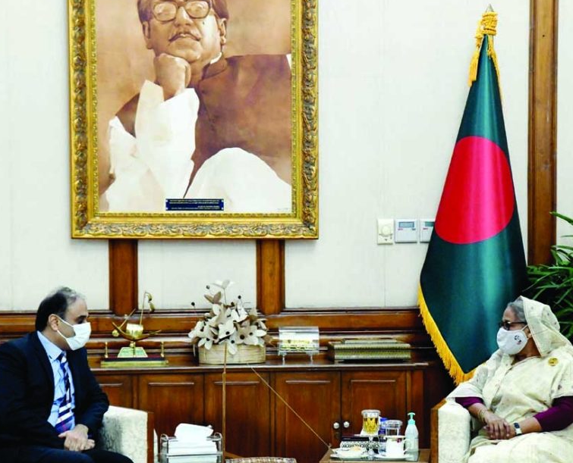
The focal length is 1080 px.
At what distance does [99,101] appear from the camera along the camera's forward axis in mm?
5712

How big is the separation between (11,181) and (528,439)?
2959 millimetres

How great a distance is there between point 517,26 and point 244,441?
105 inches

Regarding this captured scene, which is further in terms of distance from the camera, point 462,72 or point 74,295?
point 462,72

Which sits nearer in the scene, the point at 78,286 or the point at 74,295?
the point at 74,295

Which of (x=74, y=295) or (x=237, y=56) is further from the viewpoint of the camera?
(x=237, y=56)

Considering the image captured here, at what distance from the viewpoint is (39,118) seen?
572 centimetres

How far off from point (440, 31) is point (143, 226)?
6.29 feet

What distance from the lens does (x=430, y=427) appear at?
5100mm

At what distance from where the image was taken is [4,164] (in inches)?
225

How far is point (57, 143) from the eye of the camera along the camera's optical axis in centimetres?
573

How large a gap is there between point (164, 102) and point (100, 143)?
399 millimetres

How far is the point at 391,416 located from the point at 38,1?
283cm

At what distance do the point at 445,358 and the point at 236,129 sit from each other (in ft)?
5.35

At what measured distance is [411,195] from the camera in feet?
19.3

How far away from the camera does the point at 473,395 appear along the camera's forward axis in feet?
15.6

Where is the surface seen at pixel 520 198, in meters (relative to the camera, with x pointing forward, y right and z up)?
(5.94, 1.28, 0.18)

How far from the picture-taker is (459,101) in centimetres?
589

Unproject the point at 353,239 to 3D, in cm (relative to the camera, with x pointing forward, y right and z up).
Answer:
(587, 36, -4)

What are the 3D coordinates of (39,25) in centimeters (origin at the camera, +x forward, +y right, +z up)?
(572, -129, 108)

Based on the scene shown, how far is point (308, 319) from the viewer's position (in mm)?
5805
